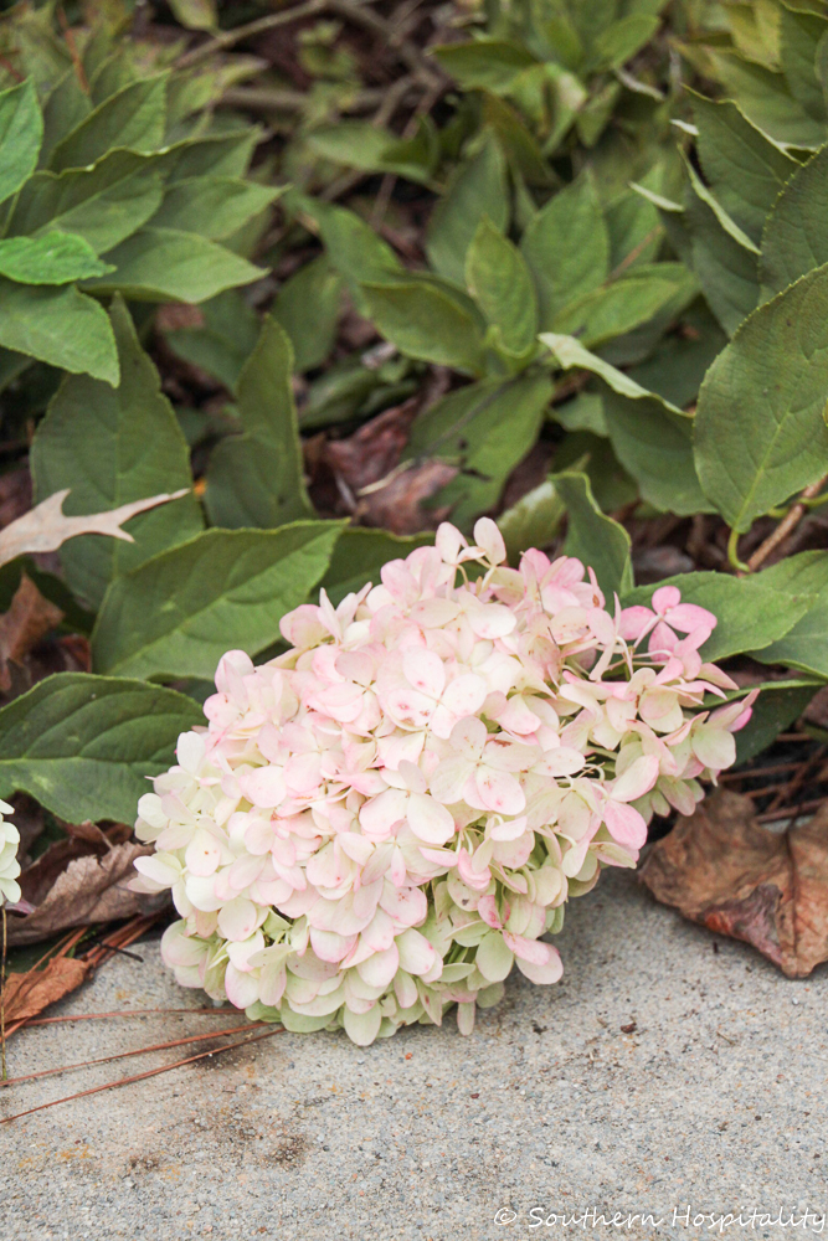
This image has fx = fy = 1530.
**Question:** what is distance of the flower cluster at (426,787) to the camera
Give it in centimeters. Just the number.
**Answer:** 37.4

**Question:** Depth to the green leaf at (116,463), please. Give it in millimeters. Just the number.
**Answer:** 487

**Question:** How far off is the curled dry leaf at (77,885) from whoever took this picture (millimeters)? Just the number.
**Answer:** 424

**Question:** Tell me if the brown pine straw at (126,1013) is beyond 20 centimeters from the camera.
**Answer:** Yes

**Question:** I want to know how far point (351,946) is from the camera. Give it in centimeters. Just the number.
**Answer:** 38.0

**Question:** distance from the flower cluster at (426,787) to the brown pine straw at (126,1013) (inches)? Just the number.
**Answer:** 4.4

